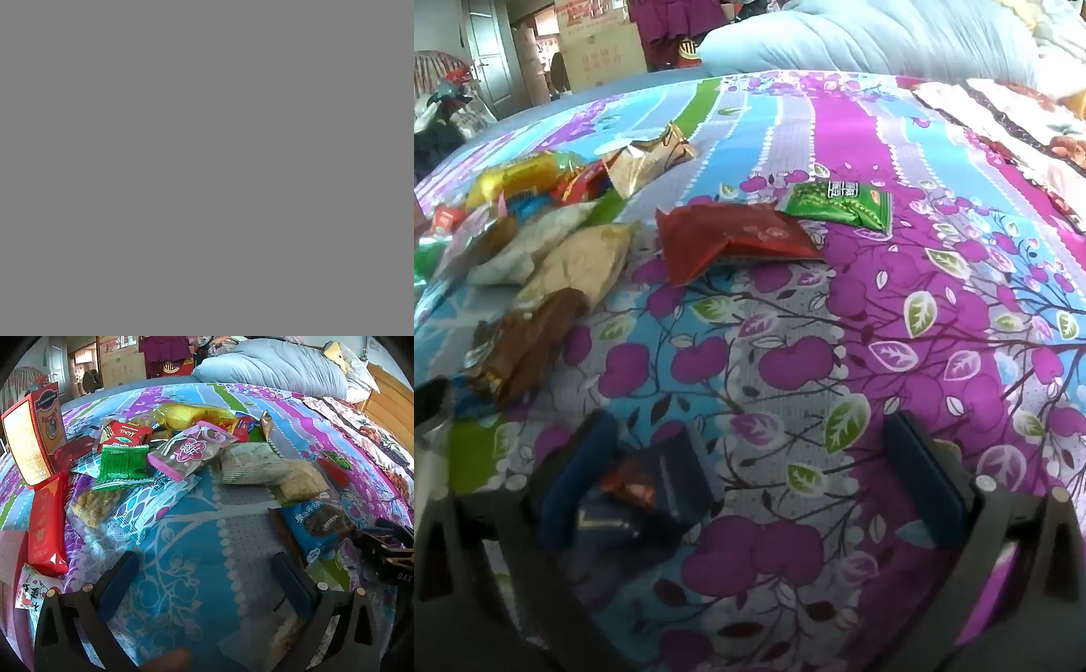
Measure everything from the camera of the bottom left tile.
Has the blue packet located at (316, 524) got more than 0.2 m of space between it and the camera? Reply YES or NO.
NO.
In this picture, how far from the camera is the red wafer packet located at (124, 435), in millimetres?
141 mm.
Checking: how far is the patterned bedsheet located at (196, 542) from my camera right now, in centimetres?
10.9 cm.
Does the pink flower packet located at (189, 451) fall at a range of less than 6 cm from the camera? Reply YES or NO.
NO.
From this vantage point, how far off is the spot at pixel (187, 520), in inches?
4.7 in.
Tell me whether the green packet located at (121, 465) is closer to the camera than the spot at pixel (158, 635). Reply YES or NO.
NO.
